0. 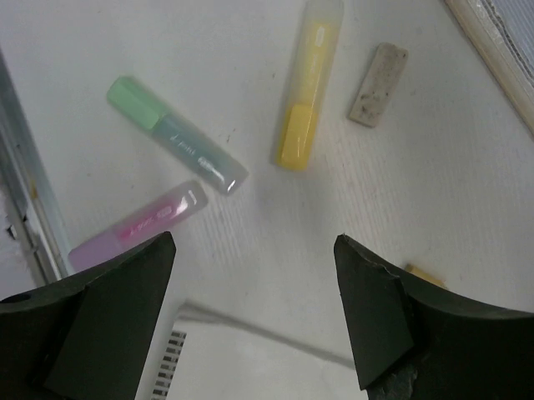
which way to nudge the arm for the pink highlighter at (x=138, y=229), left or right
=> Left
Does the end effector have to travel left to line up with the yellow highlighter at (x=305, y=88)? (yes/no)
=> No
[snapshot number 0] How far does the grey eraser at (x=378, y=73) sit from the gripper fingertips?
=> 148 millimeters
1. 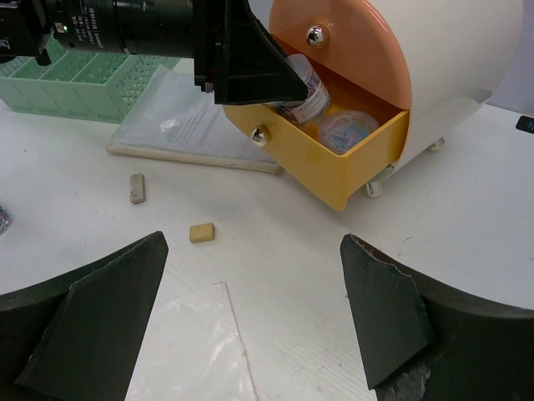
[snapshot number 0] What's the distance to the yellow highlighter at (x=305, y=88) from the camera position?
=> 220 millimeters
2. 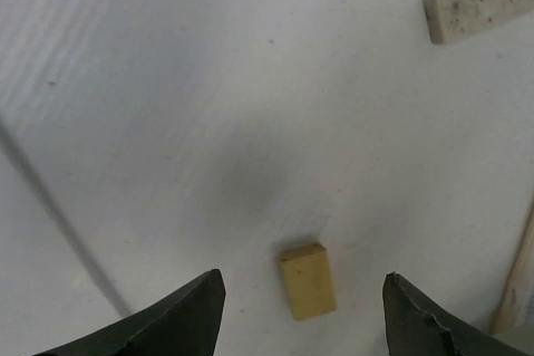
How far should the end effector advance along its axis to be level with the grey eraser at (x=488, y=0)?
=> 116 millimeters
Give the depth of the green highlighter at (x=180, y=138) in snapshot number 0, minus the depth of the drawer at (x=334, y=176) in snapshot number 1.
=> -68 millimeters
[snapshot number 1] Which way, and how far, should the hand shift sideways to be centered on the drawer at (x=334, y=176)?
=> Right by 67 millimeters
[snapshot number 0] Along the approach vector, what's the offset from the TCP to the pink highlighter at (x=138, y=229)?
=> 60 millimeters
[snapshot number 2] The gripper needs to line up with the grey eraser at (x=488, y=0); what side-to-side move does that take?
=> Right by 78 millimeters
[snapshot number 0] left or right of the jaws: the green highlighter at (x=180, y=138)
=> Left
